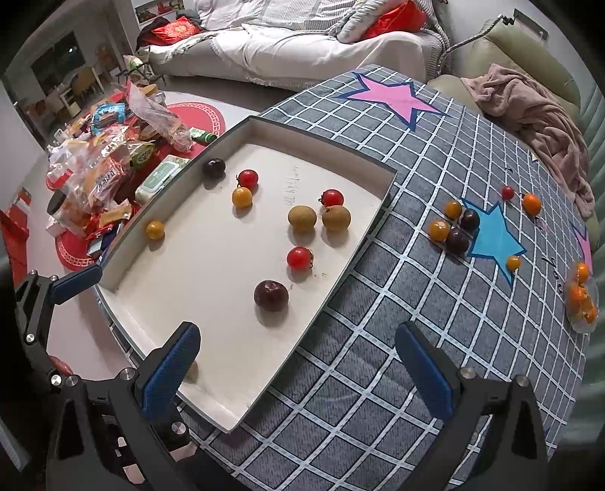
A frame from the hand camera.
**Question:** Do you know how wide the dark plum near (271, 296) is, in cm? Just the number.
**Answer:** 2.8

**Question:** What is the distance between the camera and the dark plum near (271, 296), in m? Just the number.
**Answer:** 0.180

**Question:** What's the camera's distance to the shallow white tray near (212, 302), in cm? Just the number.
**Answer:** 20.1

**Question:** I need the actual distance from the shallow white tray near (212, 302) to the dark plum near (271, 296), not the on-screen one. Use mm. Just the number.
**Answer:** 62

